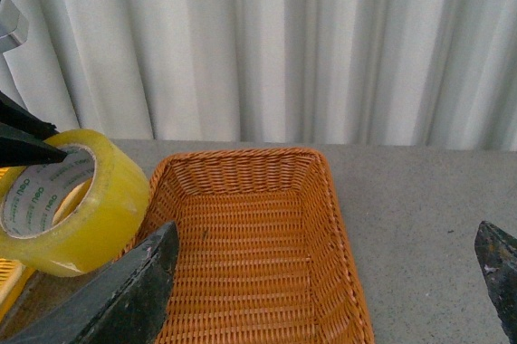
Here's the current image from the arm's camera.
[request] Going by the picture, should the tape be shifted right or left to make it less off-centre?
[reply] right
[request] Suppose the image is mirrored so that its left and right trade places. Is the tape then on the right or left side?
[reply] right
